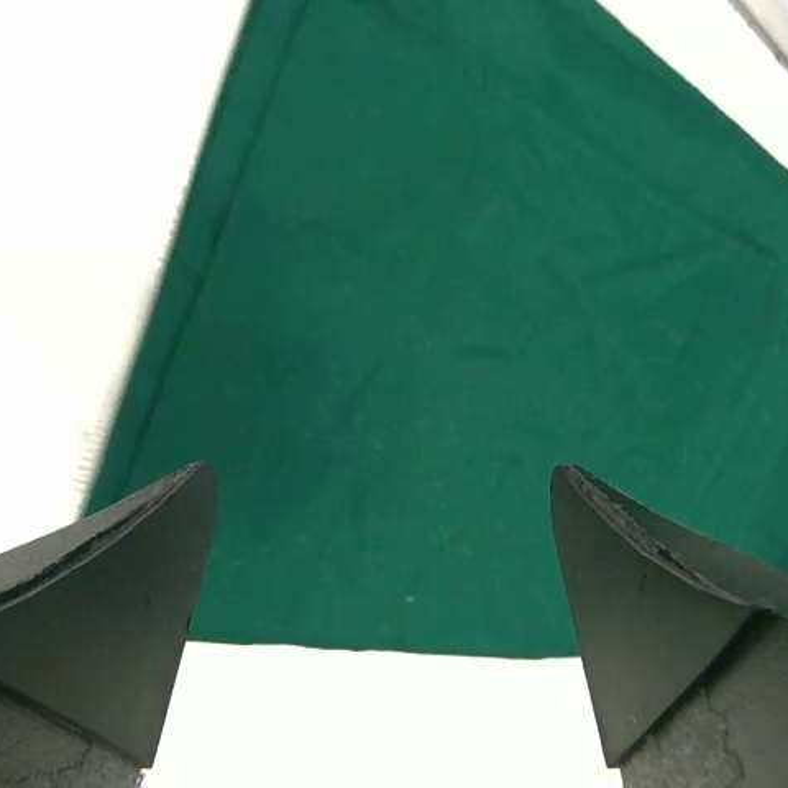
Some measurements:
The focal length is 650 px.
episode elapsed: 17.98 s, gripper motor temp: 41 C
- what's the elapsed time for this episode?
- The elapsed time is 17.98 s.
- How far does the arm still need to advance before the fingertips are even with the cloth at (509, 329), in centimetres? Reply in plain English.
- 14.6cm more.
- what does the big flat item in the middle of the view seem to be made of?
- It looks like it's made of woven fabric.
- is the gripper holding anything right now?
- No, the fingers are open with nothing gripped between them.
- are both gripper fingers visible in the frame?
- Yes, both are visible.
